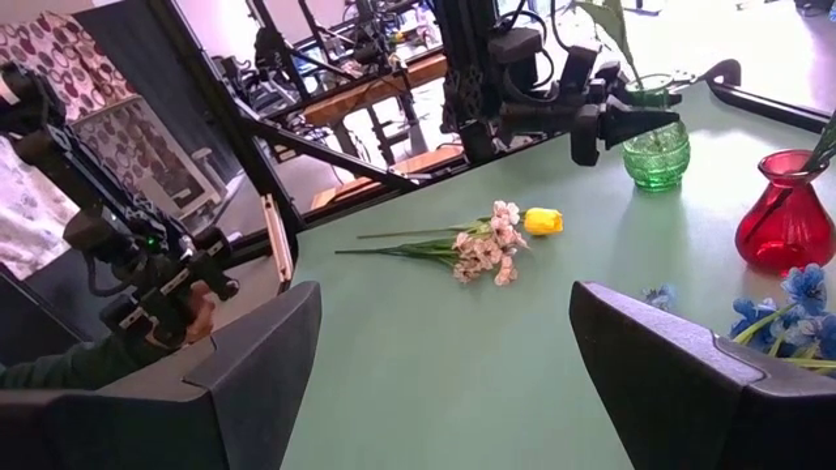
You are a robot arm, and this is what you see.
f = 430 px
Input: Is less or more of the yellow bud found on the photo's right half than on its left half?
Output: More
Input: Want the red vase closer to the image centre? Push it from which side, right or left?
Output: Right
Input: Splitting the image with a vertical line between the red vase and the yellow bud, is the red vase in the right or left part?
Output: Right
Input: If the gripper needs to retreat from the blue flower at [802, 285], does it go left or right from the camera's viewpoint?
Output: Left
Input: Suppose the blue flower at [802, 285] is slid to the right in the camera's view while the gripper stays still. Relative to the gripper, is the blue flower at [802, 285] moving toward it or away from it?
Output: Away from it
